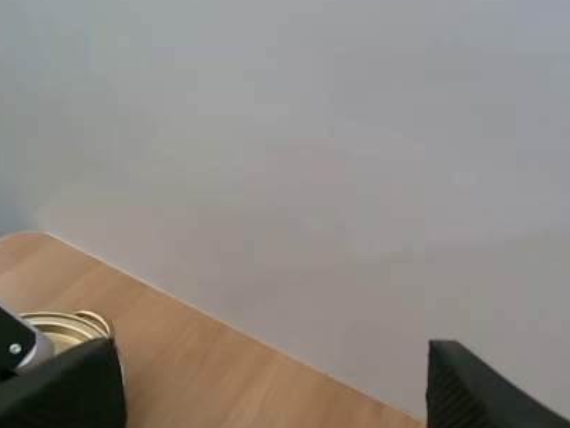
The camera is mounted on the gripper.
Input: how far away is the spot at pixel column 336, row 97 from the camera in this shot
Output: About 42.5 cm
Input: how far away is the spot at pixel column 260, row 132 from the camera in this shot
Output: About 48.7 cm
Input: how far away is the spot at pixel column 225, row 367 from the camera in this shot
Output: About 64.5 cm
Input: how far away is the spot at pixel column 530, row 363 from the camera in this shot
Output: About 47.4 cm
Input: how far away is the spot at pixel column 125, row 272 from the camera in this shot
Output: About 75.2 cm
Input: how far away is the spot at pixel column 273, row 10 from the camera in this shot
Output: About 41.1 cm
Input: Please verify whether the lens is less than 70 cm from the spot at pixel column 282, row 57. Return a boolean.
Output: True
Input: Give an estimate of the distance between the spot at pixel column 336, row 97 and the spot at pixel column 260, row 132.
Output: About 8.8 cm
